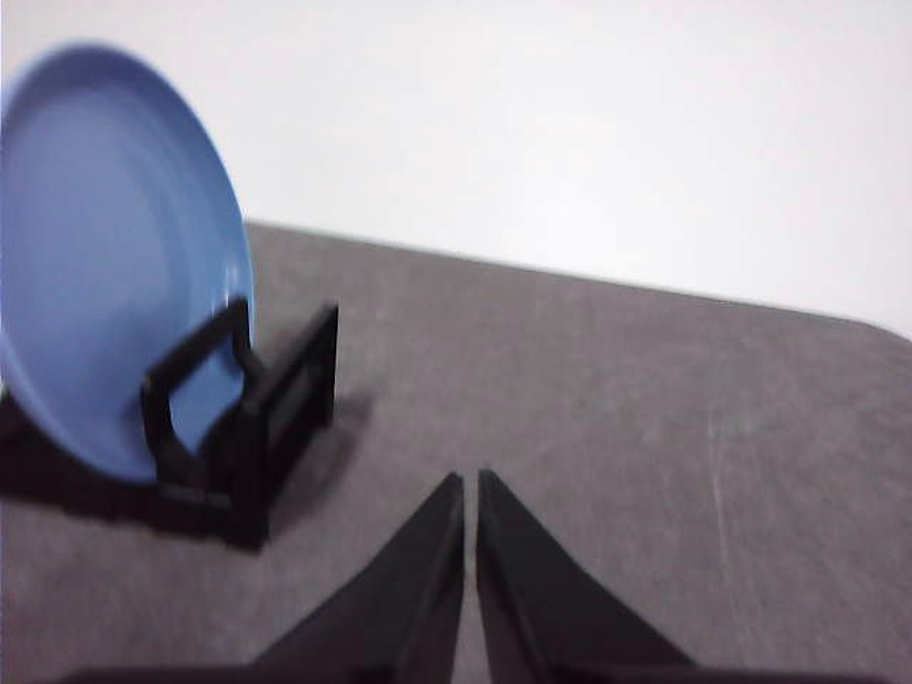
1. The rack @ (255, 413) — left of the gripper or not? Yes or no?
Yes
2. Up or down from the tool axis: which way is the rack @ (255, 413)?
Down
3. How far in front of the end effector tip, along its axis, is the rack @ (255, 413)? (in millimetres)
140 millimetres
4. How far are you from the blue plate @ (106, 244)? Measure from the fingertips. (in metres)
0.27 metres
